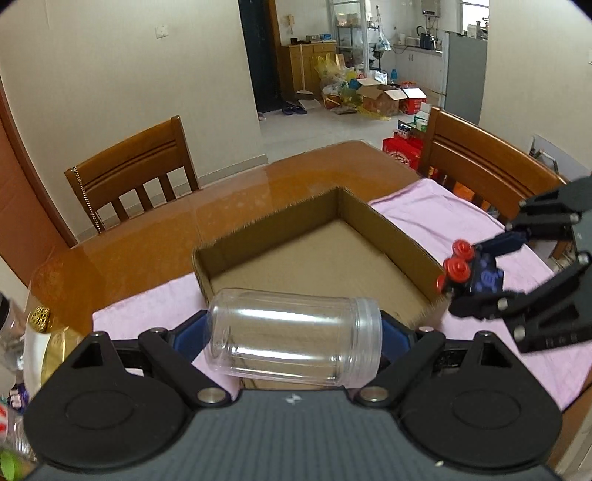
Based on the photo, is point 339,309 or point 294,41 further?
point 294,41

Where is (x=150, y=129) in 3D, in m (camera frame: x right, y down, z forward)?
(-0.415, -0.349, 0.671)

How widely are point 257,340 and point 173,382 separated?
60 millimetres

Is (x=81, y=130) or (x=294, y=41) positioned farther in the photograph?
(x=294, y=41)

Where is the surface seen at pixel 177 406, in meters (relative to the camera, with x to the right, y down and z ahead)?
(-0.027, 0.036, 0.052)

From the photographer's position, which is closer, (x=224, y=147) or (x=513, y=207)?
(x=513, y=207)

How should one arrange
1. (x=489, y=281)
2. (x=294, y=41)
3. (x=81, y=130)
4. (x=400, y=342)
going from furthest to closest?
(x=294, y=41) > (x=81, y=130) > (x=489, y=281) > (x=400, y=342)

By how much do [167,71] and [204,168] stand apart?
84.8 cm

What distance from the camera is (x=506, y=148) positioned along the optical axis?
0.429 metres

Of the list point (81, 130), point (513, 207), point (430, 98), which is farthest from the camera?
point (430, 98)

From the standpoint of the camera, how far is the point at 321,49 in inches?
118.75

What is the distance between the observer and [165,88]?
1.512 m

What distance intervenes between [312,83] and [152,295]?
148.69 inches

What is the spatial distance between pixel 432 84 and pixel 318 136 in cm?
250.5

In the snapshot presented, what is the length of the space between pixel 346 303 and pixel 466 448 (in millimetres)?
95

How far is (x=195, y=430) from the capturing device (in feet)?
0.150

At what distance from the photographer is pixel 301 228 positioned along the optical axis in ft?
1.442

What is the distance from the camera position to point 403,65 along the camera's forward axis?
3.575m

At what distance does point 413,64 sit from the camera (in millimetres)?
3409

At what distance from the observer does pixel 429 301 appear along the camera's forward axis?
32.6cm

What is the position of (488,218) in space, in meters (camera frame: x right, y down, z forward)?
(0.380, -0.059, 0.434)

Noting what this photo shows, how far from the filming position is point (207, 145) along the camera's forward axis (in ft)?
6.381

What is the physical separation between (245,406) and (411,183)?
579mm
